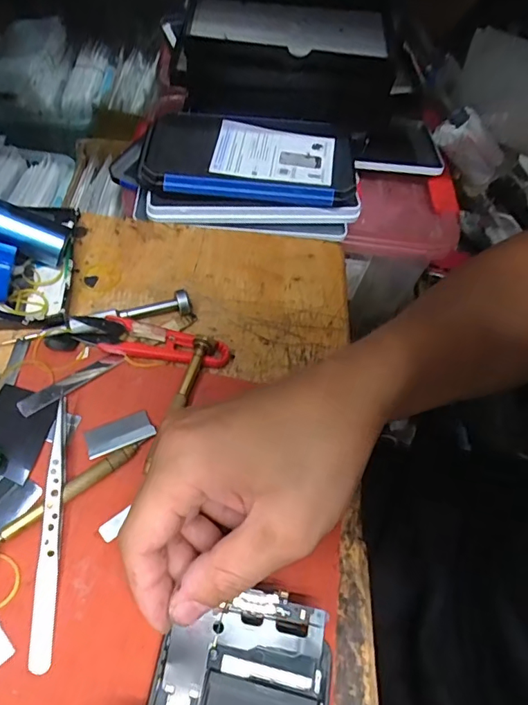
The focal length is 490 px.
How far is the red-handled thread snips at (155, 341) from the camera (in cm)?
31.6
